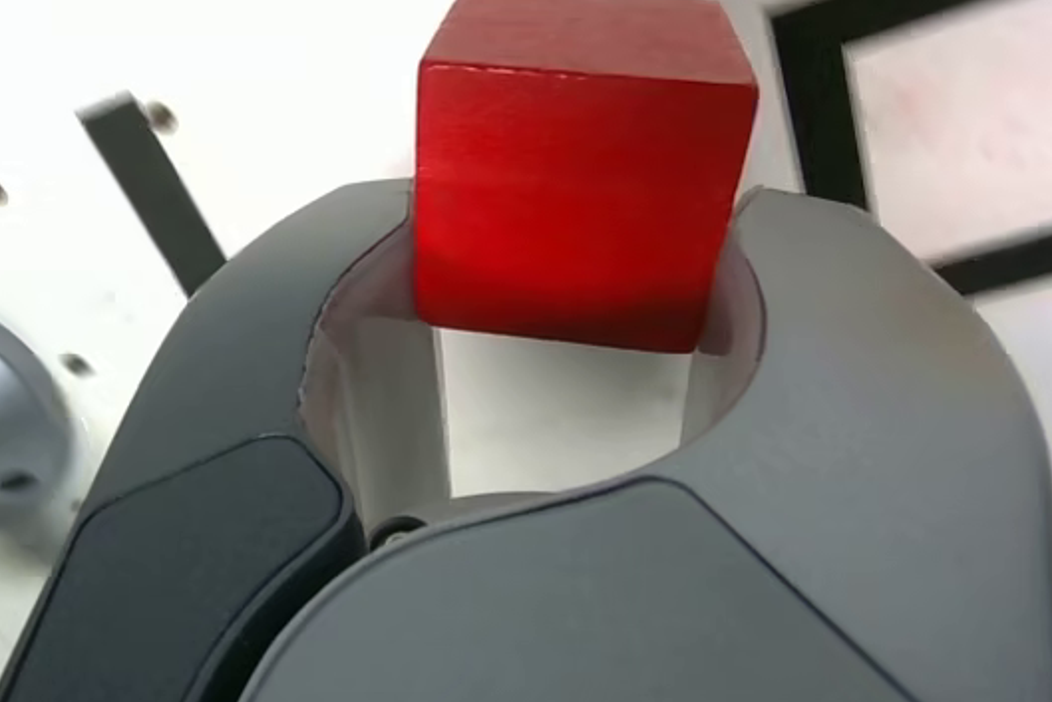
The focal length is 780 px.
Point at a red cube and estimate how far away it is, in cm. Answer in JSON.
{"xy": [579, 170], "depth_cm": 9.5}
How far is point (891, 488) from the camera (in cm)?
6.1
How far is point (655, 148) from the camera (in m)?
0.092
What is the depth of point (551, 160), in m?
0.095
